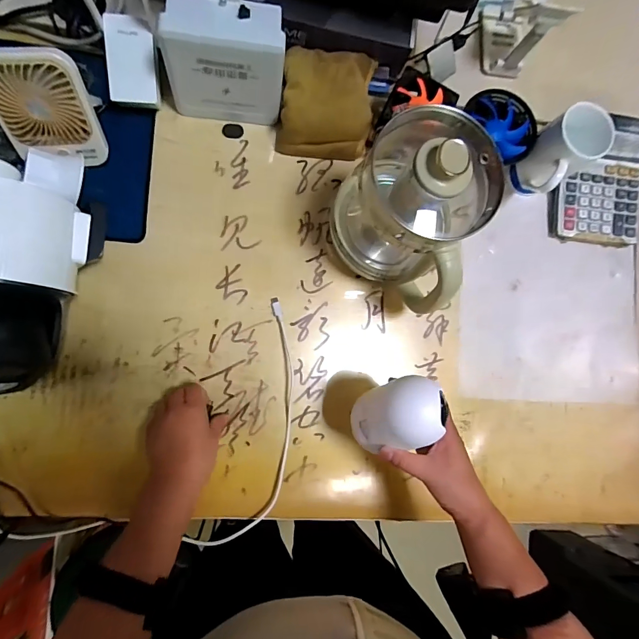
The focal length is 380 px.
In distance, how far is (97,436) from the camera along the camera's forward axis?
453mm

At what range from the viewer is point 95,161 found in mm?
464

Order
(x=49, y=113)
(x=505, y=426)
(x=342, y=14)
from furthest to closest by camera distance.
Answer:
(x=505, y=426) > (x=342, y=14) > (x=49, y=113)

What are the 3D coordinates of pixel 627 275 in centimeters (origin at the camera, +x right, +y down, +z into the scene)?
(46.9, -6.7, 59.5)

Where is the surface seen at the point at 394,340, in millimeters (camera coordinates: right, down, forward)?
(104, 29, 530)

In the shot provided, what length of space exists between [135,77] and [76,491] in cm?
50.3

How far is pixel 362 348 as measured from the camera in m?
0.525

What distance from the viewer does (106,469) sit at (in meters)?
0.454

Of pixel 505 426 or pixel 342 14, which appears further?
pixel 505 426

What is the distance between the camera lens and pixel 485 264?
0.562 m

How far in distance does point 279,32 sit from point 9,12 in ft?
1.212

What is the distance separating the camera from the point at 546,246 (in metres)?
0.581

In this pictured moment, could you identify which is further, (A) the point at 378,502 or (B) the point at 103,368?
(A) the point at 378,502

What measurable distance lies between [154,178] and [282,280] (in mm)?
213

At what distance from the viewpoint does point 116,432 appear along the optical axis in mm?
461

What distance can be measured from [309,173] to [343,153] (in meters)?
0.054

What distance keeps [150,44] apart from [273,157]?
187mm

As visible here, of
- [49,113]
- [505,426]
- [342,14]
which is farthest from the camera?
[505,426]

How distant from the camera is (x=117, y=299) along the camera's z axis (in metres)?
0.473

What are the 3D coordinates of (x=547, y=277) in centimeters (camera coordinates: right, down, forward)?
(34.1, -6.2, 58.1)

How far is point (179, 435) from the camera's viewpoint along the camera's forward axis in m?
0.404

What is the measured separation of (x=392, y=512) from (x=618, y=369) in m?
0.399

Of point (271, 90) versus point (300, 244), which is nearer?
point (271, 90)
